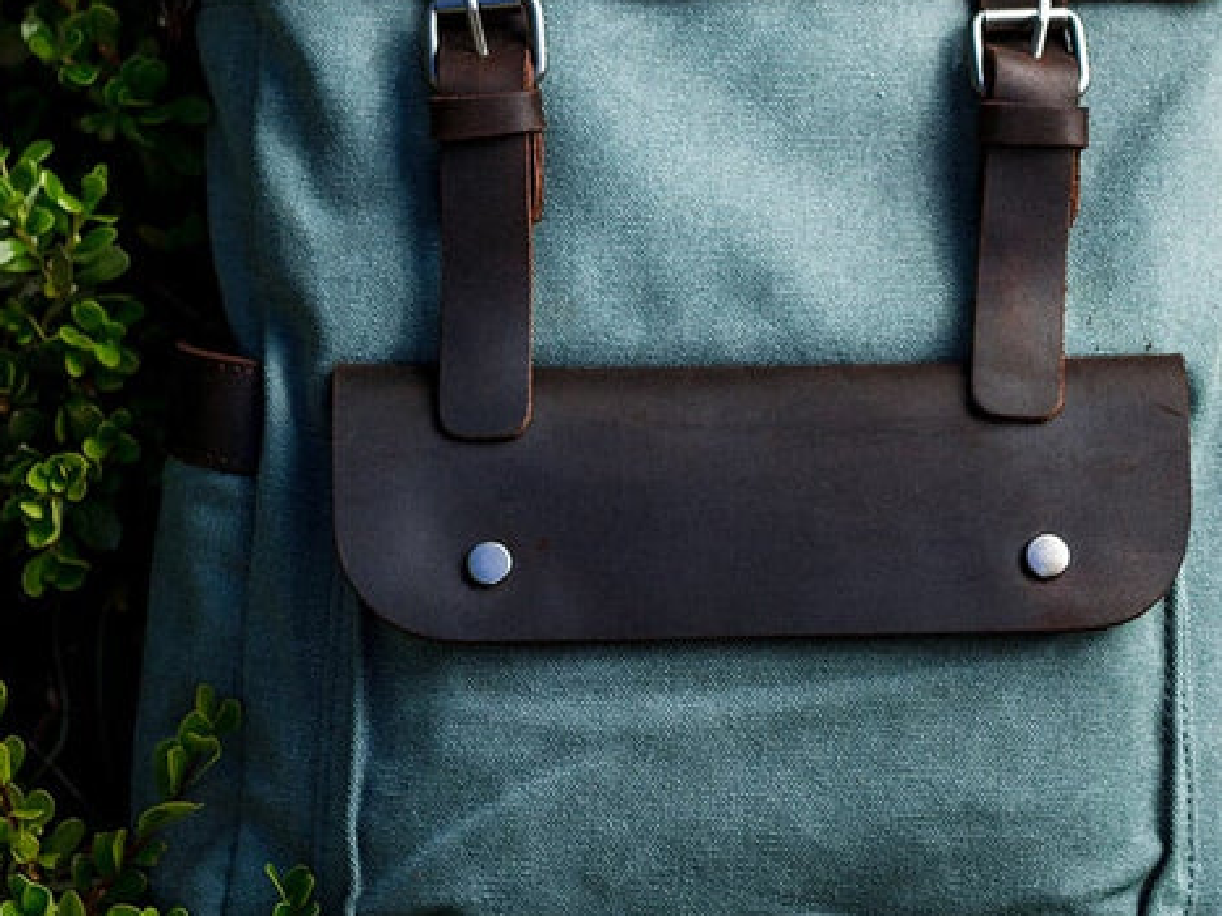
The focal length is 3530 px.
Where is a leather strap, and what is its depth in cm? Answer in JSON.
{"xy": [490, 92], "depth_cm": 97.1}
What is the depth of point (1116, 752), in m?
0.98
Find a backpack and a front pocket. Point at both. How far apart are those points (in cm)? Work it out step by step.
Backpack: at (781, 297), depth ≈ 98.6 cm
Front pocket: at (770, 768), depth ≈ 97.8 cm
Gap across the image ≈ 13.0 cm
Depth gap = 98.6 − 97.8 = 0.8 cm
Straight-line distance = √(gap across the image² + depth gap²) = √(13.0² + 0.8²) = 13.0 cm
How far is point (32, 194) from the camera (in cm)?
102.8
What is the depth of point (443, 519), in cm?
96.8
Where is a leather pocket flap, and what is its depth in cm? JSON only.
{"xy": [765, 506], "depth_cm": 96.7}
